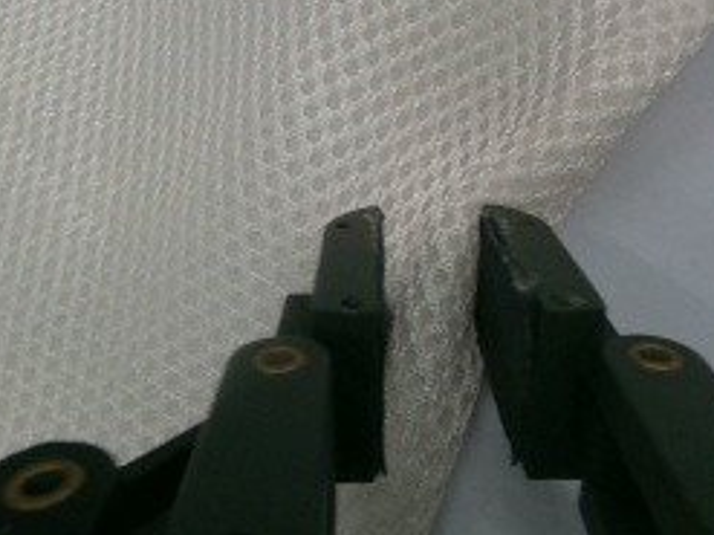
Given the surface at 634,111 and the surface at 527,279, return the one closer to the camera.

The surface at 527,279.

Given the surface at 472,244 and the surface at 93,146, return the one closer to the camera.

The surface at 472,244.

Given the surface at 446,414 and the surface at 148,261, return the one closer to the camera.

The surface at 446,414.

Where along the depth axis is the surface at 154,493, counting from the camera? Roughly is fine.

About 6 cm.

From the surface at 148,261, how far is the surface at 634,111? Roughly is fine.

About 9 cm.

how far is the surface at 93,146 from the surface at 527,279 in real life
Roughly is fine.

About 11 cm.

